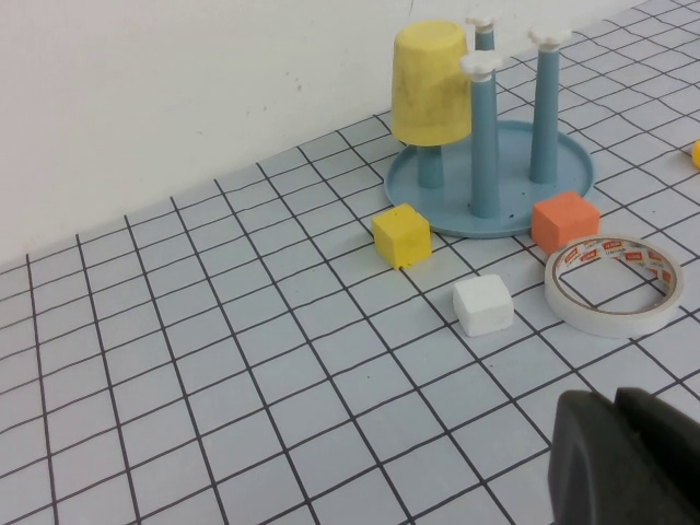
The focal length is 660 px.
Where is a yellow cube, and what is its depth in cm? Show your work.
Pixel: (401, 230)
Endpoints: (390, 209), (414, 263)
Size in pixels = sqrt((414 - 390)^2 + (263 - 209)^2) = 59 px
Actual size ≈ 4.9 cm
Depth = focal length * actual size / size in pixels = 660 * 4.9 / 59 = 54.8 cm
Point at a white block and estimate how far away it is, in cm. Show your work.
Pixel: (482, 301)
Endpoints: (456, 312), (510, 296)
Size in pixels = sqrt((510 - 456)^2 + (312 - 296)^2) = 56 px
Actual size ≈ 3.9 cm
Depth = focal length * actual size / size in pixels = 660 * 3.9 / 56 = 46.0 cm
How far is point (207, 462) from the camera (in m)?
0.43
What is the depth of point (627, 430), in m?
0.09
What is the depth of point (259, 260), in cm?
58.4
